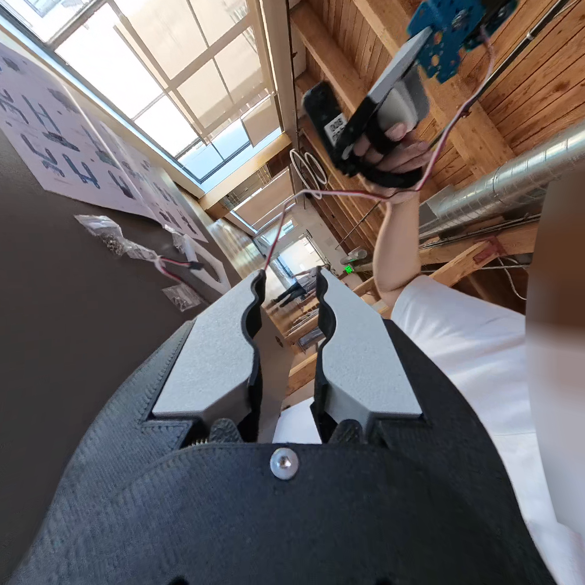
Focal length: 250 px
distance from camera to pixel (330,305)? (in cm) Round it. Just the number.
10
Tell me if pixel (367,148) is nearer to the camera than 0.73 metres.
Yes
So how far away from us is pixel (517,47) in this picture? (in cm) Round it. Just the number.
134
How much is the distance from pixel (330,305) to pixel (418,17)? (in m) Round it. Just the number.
0.28
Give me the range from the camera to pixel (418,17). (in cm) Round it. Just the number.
21
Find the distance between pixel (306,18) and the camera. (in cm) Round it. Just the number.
348
